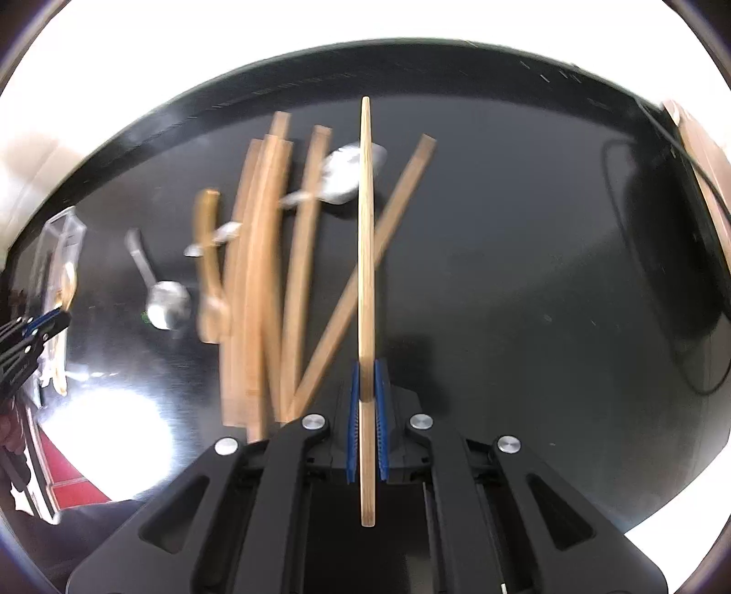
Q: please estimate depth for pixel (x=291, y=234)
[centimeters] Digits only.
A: 18.7
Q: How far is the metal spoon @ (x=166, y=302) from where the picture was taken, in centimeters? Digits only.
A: 18.9
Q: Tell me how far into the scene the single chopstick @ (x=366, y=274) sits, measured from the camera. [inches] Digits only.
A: 5.2
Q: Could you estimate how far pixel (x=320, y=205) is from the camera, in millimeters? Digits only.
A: 188
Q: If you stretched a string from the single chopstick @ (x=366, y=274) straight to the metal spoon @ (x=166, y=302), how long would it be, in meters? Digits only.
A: 0.174
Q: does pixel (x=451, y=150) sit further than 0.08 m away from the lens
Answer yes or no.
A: yes
